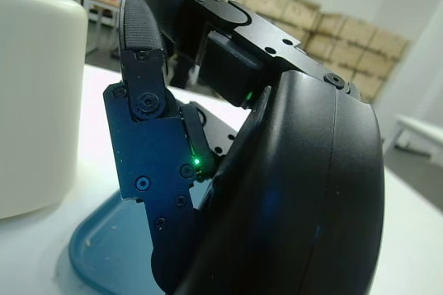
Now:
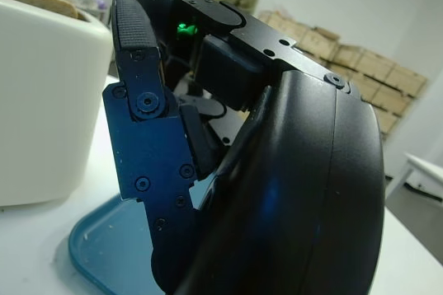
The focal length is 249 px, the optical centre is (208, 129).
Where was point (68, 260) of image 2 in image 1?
[71, 272]
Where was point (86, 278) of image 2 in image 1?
[94, 289]
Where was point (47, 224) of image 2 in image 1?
[42, 234]
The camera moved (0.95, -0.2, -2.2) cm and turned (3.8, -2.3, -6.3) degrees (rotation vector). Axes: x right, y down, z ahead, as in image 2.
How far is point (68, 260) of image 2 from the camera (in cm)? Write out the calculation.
Match in image 1: (71, 272)
Lens distortion: small
Without the rotation = (71, 272) rotated by (-3.8, 2.3, 6.3) degrees = (63, 275)
Disparity in y = 275 - 260 = 15 px
Pixels from centre = 275 - 129 = 146 px
Depth = (focal length * move down - pixels from centre * move ahead) / disparity = (249 * (-0.2) - 146 * (-2.2)) / 15 = (-49.8 - (-321.2)) / 15 = 271.4 / 15 = 18.1 cm
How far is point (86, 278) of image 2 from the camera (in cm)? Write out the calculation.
Match in image 1: (94, 289)
Lens distortion: small
Without the rotation = (94, 289) rotated by (-3.8, 2.3, 6.3) degrees = (83, 296)
Disparity in y = 296 - 278 = 18 px
Pixels from centre = 296 - 129 = 167 px
Depth = (focal length * move down - pixels from centre * move ahead) / disparity = (249 * (-0.2) - 167 * (-2.2)) / 18 = (-49.8 - (-367.4)) / 18 = 317.6 / 18 = 17.6 cm
